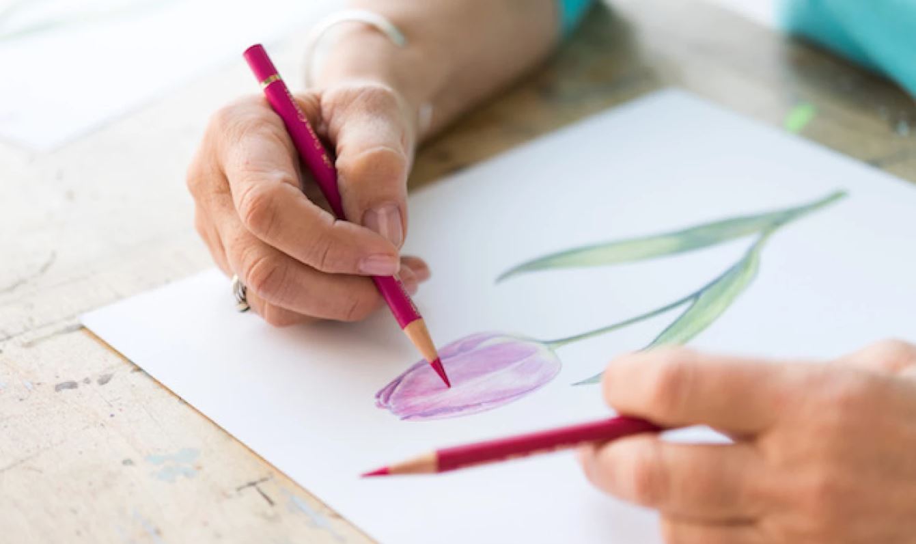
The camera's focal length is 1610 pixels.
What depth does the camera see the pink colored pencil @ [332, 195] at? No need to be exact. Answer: 564 mm
